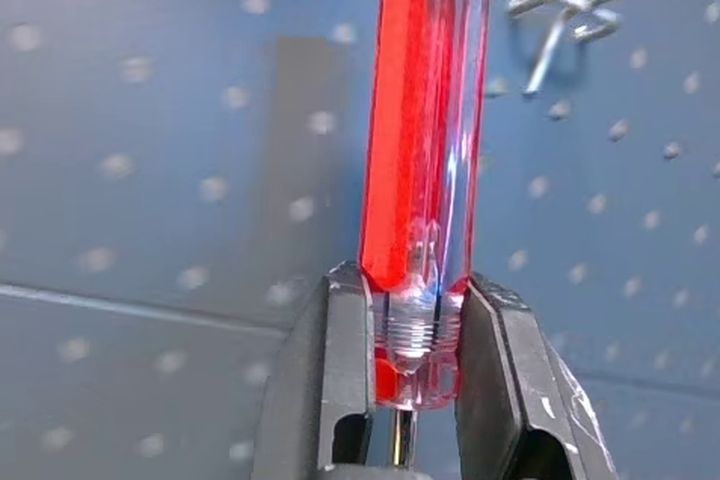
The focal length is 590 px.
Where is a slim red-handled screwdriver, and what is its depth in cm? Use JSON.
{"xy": [429, 120], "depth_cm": 11.3}
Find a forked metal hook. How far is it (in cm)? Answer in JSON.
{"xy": [563, 14], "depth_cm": 18.5}
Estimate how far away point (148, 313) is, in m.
0.162
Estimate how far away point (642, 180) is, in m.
0.201
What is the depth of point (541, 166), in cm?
18.8
